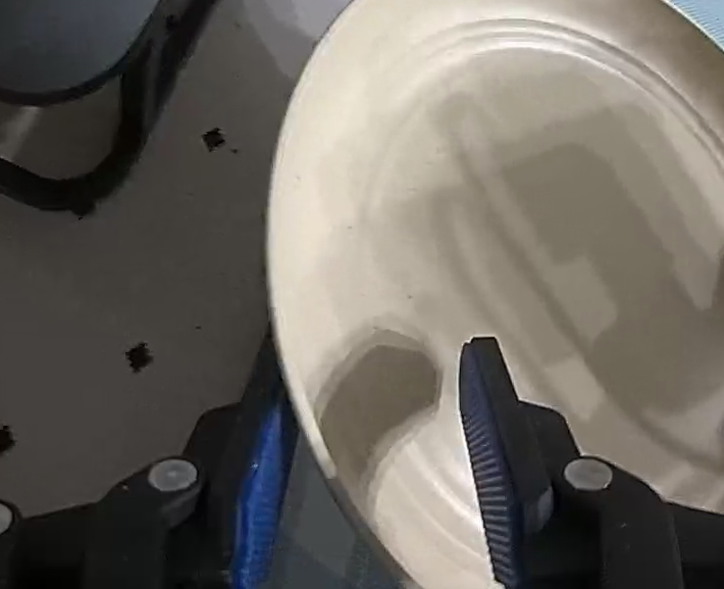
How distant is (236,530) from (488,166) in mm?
110

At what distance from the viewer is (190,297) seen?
0.548m

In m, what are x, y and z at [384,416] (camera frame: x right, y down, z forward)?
(0.005, 0.025, 0.126)

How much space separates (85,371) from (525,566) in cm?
50.1

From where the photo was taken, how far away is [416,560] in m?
0.111

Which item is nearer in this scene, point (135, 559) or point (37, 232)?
point (135, 559)

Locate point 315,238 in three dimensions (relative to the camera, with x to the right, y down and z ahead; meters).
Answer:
(-0.009, -0.011, 0.127)

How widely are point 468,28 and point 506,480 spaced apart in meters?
0.117

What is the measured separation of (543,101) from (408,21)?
46mm

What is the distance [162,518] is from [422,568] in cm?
5.6

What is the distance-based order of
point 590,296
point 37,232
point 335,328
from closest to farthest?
point 335,328 → point 590,296 → point 37,232

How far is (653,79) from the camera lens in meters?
0.174

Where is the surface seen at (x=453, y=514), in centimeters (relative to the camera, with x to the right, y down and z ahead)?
(1.8, 4.6, 12.3)

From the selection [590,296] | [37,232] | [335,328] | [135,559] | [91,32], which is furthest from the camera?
[37,232]

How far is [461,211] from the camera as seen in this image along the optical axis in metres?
0.147

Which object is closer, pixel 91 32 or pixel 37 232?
pixel 91 32

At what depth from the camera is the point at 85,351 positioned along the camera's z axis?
19.83 inches

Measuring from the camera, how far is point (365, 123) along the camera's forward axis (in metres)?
0.138

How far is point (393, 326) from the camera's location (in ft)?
0.436

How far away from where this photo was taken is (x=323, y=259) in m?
0.127

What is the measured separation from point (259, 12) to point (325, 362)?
628mm

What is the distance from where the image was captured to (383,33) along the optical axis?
13.5 centimetres

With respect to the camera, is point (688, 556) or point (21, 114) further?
point (21, 114)
